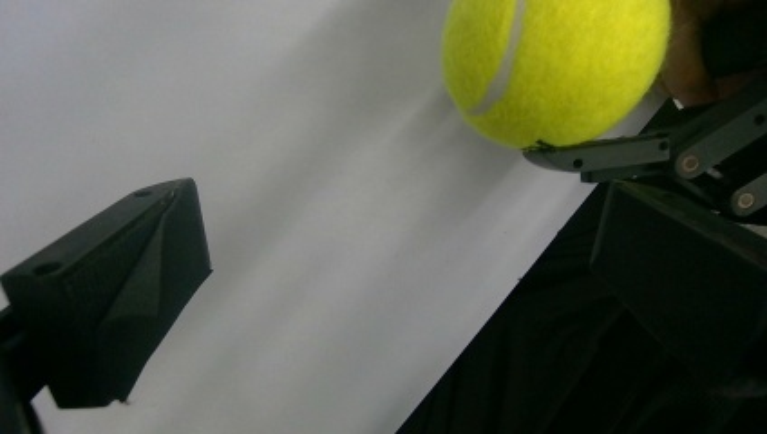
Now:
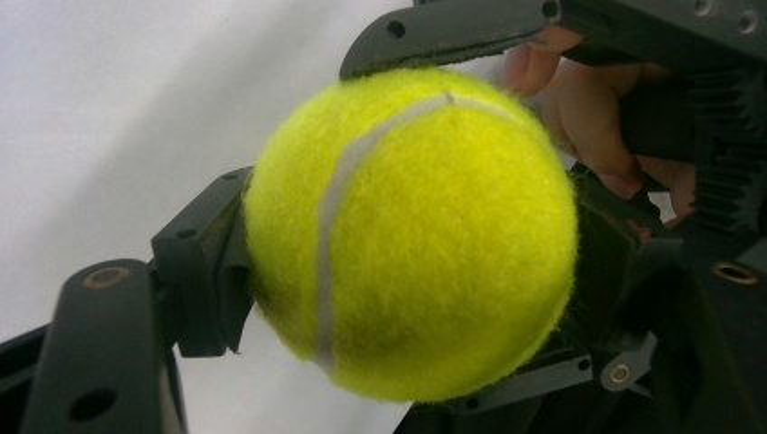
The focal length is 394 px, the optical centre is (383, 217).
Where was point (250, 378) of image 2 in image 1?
[363, 261]
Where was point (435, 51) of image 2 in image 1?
moved
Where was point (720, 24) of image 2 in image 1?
out of view
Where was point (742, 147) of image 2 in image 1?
moved
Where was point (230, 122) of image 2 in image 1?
[380, 43]
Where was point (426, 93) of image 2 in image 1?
out of view
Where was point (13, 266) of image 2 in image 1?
[216, 128]
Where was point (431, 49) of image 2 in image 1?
moved
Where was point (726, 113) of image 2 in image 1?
moved
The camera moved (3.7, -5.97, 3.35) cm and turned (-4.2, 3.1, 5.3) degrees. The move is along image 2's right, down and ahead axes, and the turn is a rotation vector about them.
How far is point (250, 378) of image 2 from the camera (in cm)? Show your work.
Same point in image 1: (363, 261)
Lens distortion: small
Corrected for the turn = (363, 261) rotated by (4.2, -3.1, -5.3) degrees = (345, 235)
Disparity in y = 235 - 378 = -143 px
Pixels from centre = 235 - 217 = 18 px
Depth = (focal length × move down - pixels from centre × move ahead) / disparity = (394 × (-5.97) - 18 × 3.35) / (-143) = (-2352.18 - 60.3) / (-143) = -2412.48 / (-143) = 16.9 cm
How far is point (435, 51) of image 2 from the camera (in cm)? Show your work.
Same point in image 1: it moved, so can't triangulate
Estimated depth ≈ 7.0 cm
